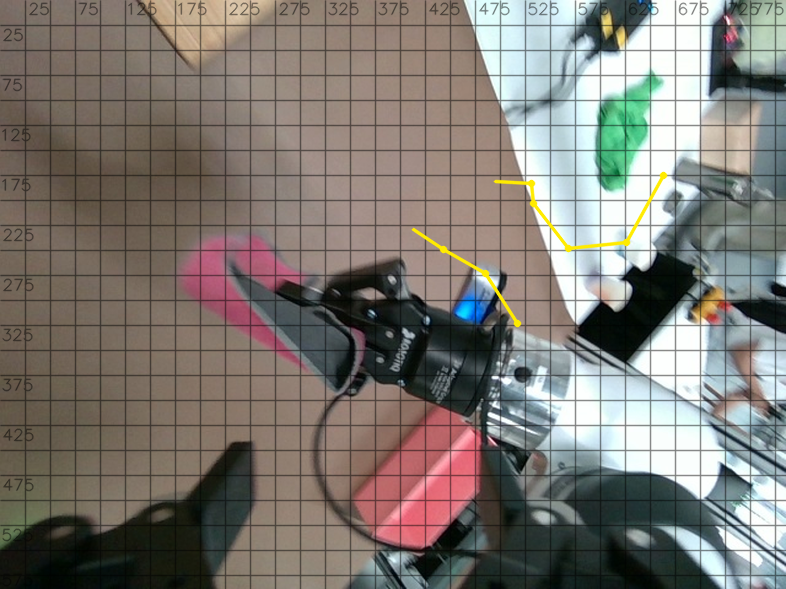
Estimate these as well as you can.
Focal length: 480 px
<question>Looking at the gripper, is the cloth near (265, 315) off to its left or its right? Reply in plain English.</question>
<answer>Left, as far as I can tell.</answer>
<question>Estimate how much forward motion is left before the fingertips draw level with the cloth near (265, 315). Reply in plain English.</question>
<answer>Close to 14.7cm.</answer>
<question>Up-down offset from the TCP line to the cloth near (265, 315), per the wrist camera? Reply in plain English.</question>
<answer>Jog 4.0cm up.</answer>
